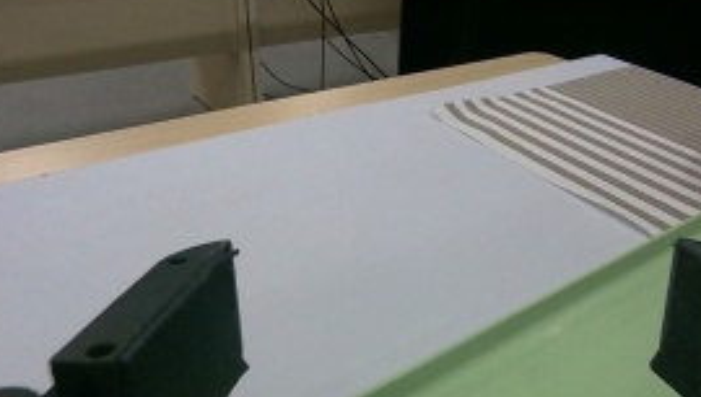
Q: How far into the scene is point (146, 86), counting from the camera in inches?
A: 78
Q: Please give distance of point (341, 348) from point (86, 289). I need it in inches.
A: 5
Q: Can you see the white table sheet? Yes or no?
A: yes
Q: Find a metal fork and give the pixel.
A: metal fork not visible
